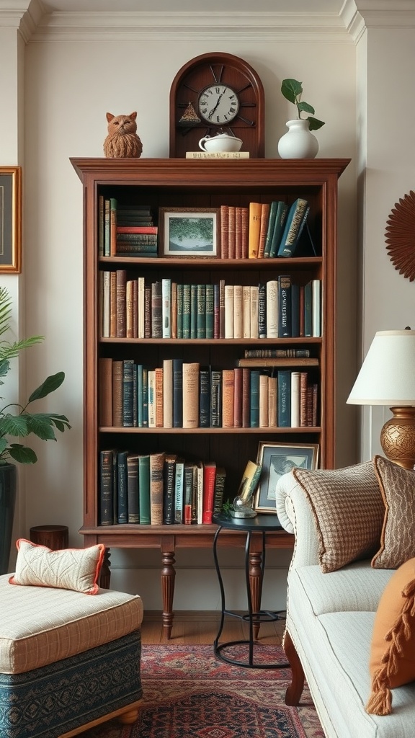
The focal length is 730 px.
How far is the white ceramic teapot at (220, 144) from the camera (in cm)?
323.4
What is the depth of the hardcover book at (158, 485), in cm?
321.5
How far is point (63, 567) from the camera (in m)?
2.434
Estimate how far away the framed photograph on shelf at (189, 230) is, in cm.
332.8
